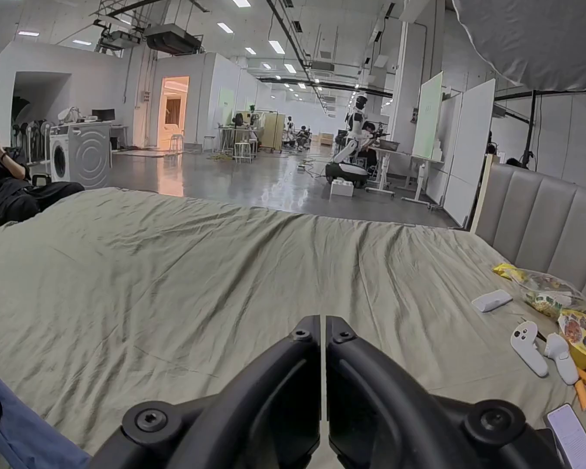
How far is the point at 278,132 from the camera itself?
6.687 m

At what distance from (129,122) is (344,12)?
22.323 ft

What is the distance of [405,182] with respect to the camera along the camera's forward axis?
4.457 m

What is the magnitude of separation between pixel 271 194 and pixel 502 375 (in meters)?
3.288

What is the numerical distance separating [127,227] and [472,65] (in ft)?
26.633

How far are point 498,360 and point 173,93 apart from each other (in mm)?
8511

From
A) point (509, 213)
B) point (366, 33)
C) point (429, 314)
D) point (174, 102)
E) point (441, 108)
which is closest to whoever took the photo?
point (429, 314)

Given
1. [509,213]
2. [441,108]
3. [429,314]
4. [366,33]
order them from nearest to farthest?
[429,314]
[509,213]
[441,108]
[366,33]

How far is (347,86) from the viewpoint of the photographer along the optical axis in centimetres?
615.0

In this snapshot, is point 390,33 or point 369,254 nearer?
point 369,254

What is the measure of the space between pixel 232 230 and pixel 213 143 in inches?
261.16

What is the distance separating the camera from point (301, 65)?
6287mm

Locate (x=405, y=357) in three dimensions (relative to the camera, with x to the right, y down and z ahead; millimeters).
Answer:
(185, 217, 362)

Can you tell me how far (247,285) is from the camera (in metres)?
0.530

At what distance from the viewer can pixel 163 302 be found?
0.440 metres

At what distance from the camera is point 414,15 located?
291.0 cm

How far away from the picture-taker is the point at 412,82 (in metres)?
4.497

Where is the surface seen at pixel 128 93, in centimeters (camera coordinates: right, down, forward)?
(-498.8, -391.3, 540.2)

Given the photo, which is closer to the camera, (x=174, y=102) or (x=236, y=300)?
(x=236, y=300)

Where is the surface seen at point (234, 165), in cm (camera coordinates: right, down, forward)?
(-127.3, -144.9, 506.5)

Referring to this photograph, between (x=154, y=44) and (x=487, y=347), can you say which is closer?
(x=487, y=347)

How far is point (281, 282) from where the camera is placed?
0.555 meters

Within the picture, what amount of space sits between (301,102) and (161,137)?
171.84 inches
